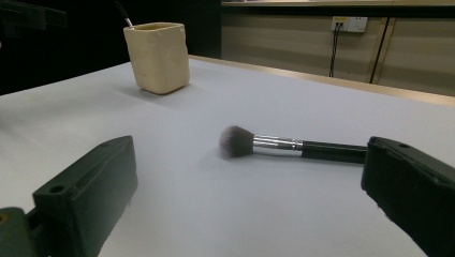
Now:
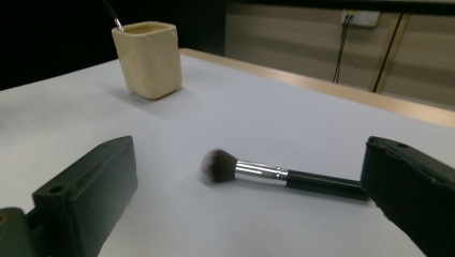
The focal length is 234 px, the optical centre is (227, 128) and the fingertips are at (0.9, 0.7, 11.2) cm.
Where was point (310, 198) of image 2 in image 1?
[326, 165]
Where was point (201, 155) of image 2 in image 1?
[217, 134]
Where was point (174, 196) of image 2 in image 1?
[195, 169]
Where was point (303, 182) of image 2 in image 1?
[318, 151]
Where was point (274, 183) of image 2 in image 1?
[290, 154]
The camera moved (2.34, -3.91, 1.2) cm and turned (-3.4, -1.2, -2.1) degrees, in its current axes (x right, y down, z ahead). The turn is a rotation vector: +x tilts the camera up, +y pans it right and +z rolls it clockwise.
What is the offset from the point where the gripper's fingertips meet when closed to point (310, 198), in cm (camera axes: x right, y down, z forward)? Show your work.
Match in image 1: (326, 165)
Lens distortion: small
Corrected for the turn = (326, 165) rotated by (3.4, 1.2, 2.1) degrees = (330, 155)
Shift in y = 155 - 198 = -43 px
Pixels from centre = 155 - 128 = 27 px
Depth = (focal length × move down - pixels from centre × move ahead) / shift = (234 × (-3.91) - 27 × 1.2) / (-43) = (-914.94 - 32.4) / (-43) = -947.34 / (-43) = 22.0 cm
Right of the camera ≈ 7.9 cm
Down from the camera ≈ 6.7 cm
Offset = (right, down, depth) - fingertips = (7.9, 6.7, 22.0) - (0.9, 0.7, 11.2) = (7.0, 6.0, 10.8) cm
Between the fingers? no
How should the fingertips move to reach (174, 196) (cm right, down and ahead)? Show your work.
Match in image 1: (195, 169)
Lens distortion: small
Corrected for the turn = (195, 169) rotated by (3.4, 1.2, 2.1) degrees = (199, 154)
Shift in y = 154 - 196 = -42 px
Pixels from centre = 154 - 128 = 26 px
Depth = (focal length × move down - pixels from centre × move ahead) / shift = (234 × (-3.91) - 26 × 1.2) / (-42) = (-914.94 - 31.2) / (-42) = -946.14 / (-42) = 22.5 cm
Right of the camera = (x - centre x) × depth / focal length = (174 - 227) × 22.5 / 234 = -5.1 cm
Down from the camera = (y - centre y) × depth / focal length = (196 - 128) × 22.5 / 234 = 6.5 cm
Offset = (right, down, depth) - fingertips = (-5.1, 6.5, 22.5) - (0.9, 0.7, 11.2) = (-6.0, 5.8, 11.3) cm
Between the fingers? no
